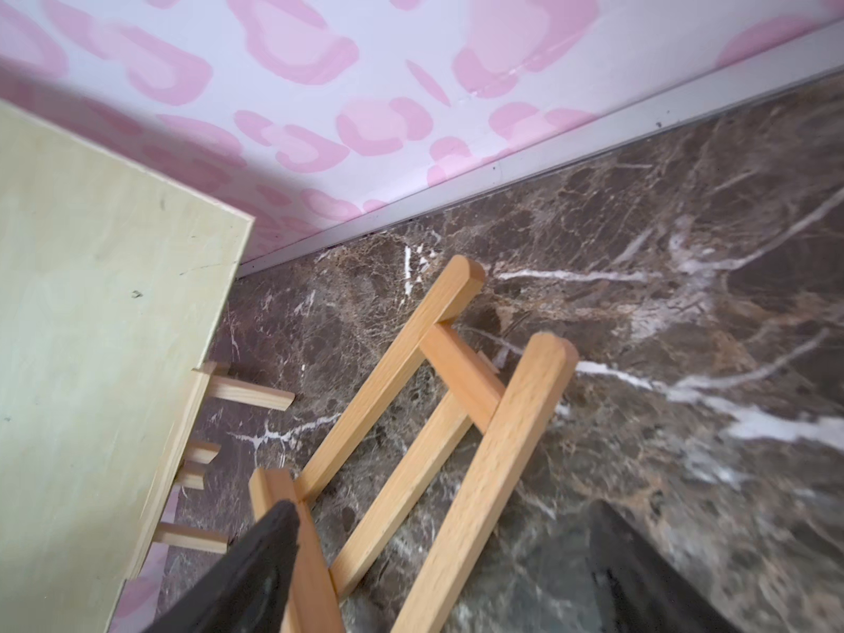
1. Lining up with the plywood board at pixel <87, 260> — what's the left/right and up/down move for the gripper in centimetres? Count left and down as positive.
26.1, -0.7
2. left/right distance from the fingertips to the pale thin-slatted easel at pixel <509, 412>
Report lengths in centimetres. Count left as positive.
-3.1
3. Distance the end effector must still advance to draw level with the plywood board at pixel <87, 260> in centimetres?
18.7
